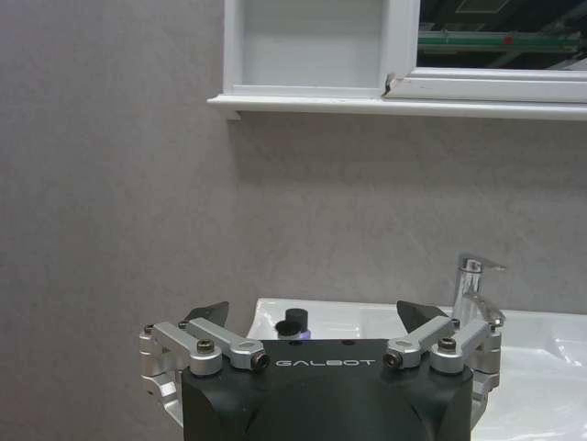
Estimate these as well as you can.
The z-distance from the camera to point (464,150) is 69 cm.
Comparing point (116,104) and point (560,400), the more distant object is point (116,104).
From the lens, point (93,268) is about 75 cm away.
Between point (180,102) and point (93,268), the distance is 39 cm.
Looking through the camera, point (297,297) is about 74 cm away.
The camera is separated from point (180,102) by 71 cm.
In camera coordinates, point (326,162) has a depth of 70 cm.
Straight-line distance, point (116,104) to point (560,400): 97 cm.
